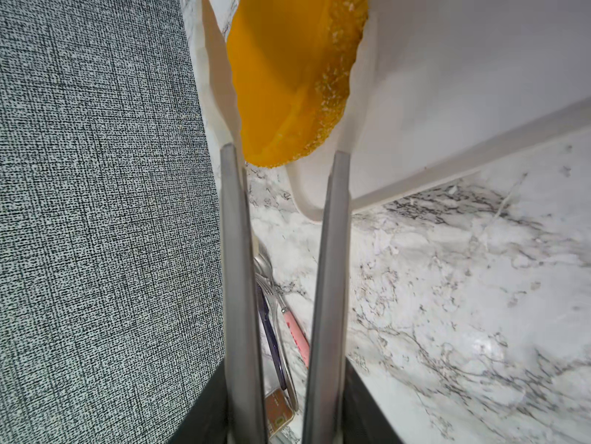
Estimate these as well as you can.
Which is closer to the camera if you compare the orange bread at (286, 77) and the spot at (148, 275)?
[A] the spot at (148, 275)
[B] the orange bread at (286, 77)
=> [B]
How far is the orange bread at (286, 77) away from the spot at (200, 196)?
[A] 19.5 centimetres
[B] 62.3 centimetres
[C] 34.8 centimetres
=> [C]
Any idea how far the spot at (494, 67) is from the spot at (160, 362)?
[A] 264.9 centimetres
[B] 86.7 centimetres
[C] 151.5 centimetres
[D] 49.6 centimetres
=> [D]
